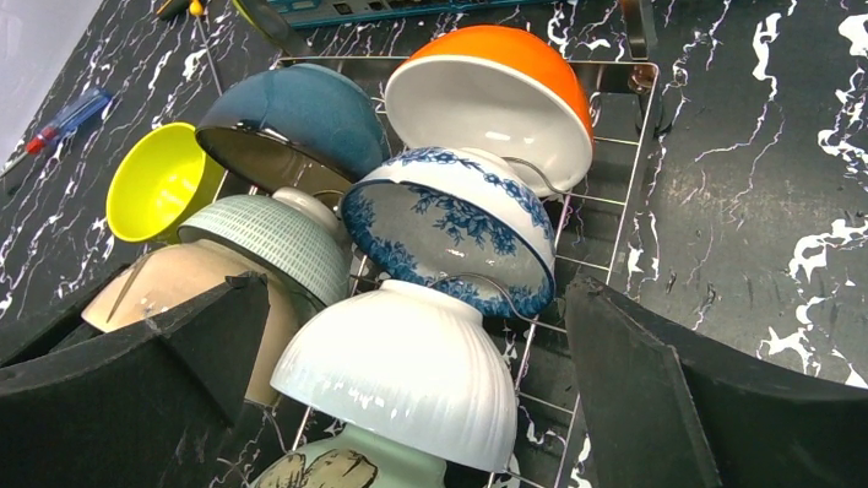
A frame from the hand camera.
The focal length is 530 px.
How much length does the white ribbed bowl seen at (390, 363) have? 3.9 inches
What's the 3D distance the orange-backed bowl seen at (483, 92) to the white ribbed bowl seen at (390, 363)? 5.7 inches
Do you think the white ribbed bowl seen at (390, 363) or the orange-backed bowl seen at (483, 92) is closer to the camera? the white ribbed bowl
